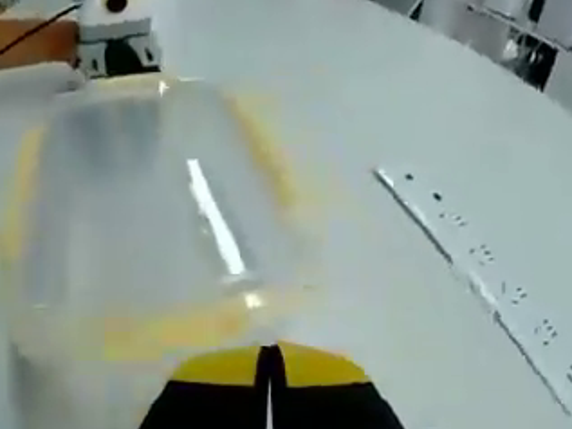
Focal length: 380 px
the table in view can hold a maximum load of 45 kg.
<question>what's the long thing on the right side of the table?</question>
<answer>a white power strip</answer>
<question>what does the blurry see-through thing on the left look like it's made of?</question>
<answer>clear plastic</answer>
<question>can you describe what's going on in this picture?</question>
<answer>a blurry view over a white tabletop with a clear, yellow-edged plastic-looking object on the left, a long white strip with dark holes on the right, and yellow and black gripper fingers at the bottom.</answer>
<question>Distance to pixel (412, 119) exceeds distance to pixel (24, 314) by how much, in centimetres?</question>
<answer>26.6 cm</answer>
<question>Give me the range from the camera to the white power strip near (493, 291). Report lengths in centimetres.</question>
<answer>26.0 cm</answer>
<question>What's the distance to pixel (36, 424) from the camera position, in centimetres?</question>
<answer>14.5 cm</answer>
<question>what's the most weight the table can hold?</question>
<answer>the table can hold up to 45 kg.</answer>
